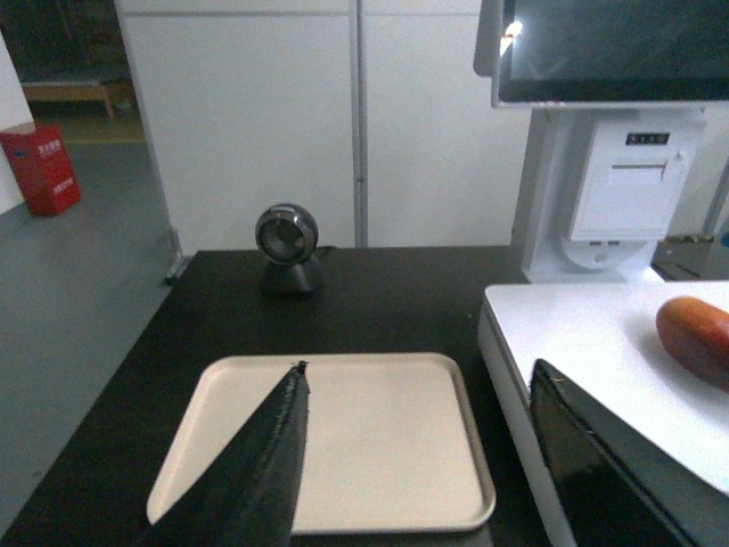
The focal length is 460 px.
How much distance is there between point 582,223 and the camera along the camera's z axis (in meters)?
0.548

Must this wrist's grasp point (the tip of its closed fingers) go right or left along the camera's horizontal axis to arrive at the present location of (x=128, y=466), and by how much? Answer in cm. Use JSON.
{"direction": "left", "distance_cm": 24.4}

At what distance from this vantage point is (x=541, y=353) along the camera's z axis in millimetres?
440

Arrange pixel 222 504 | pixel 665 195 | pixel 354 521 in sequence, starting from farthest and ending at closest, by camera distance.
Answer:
1. pixel 665 195
2. pixel 354 521
3. pixel 222 504

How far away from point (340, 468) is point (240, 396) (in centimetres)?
15.2

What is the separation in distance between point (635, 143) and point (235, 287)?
569mm

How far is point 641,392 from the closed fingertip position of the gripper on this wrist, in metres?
0.376

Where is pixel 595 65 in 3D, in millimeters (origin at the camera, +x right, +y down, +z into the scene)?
(222, -219, 457)

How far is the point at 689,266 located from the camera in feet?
2.512

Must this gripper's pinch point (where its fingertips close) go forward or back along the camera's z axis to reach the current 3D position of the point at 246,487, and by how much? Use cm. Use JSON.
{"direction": "back", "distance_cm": 3.3}

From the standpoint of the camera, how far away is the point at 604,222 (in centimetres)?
55.0

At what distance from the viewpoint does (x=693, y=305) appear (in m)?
0.417

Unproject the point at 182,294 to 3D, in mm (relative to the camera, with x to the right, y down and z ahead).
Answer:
(-292, 19, 694)

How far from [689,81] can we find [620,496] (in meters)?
0.544

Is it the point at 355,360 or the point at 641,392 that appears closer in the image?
the point at 641,392

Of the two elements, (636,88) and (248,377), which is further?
(248,377)

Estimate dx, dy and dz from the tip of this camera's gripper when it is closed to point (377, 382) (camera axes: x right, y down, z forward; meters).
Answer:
(-0.005, 0.093, 0.426)

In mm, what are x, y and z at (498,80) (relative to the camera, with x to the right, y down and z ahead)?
(122, -200, 451)

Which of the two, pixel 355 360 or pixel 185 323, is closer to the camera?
pixel 355 360

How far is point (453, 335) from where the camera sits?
603 mm

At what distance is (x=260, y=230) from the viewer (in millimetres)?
660

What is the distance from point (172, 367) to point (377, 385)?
253 mm

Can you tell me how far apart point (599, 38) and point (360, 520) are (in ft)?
1.668

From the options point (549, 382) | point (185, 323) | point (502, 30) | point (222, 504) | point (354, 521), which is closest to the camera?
point (222, 504)

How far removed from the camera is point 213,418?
18.93 inches

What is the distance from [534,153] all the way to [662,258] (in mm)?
389

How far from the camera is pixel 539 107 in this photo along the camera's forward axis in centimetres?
45.8
